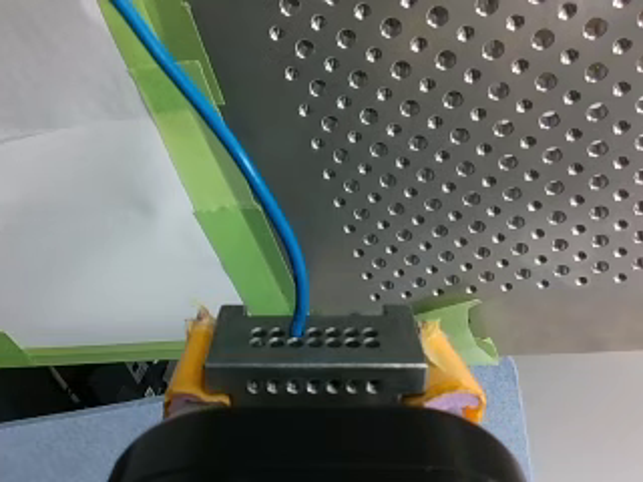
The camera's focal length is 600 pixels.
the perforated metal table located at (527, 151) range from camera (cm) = 30.0
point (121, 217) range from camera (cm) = 38.4
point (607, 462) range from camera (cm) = 48.6
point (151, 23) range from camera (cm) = 28.6
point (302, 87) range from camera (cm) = 29.6
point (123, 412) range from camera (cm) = 47.1
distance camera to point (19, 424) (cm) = 49.0
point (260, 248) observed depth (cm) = 37.9
